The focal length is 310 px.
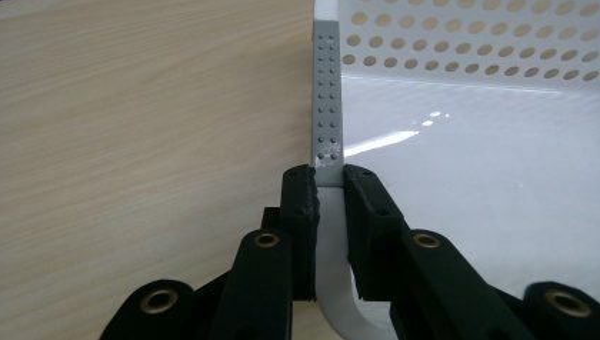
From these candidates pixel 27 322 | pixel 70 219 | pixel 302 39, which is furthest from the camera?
pixel 302 39

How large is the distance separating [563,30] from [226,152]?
0.716 ft

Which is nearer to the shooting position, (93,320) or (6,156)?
(93,320)

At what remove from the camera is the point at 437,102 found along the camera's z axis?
0.700 feet

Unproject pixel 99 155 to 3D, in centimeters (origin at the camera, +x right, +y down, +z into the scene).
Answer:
(-12.0, -0.9, 18.4)

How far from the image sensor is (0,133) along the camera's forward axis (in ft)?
0.615

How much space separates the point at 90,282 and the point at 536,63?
0.297m

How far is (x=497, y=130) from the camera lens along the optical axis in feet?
0.676

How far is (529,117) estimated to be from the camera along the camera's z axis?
21.2 cm

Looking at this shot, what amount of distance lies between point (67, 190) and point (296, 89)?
15.0cm

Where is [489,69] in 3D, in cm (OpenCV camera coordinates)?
(13.0, -6.9, 21.1)

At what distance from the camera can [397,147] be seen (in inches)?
7.69

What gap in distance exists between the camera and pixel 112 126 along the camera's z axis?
19.3 cm

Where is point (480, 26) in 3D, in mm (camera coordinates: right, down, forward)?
(110, -87, 187)

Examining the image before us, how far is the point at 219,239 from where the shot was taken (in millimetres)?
166

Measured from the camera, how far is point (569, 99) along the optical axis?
0.727ft

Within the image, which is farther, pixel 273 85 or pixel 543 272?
pixel 273 85

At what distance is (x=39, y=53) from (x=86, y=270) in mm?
165

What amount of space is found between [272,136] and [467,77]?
0.144m

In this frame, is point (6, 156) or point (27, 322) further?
point (6, 156)

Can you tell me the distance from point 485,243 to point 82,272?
0.214m

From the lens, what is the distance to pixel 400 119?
0.205 meters

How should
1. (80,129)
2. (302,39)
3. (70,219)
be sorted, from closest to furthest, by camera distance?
(70,219) < (80,129) < (302,39)
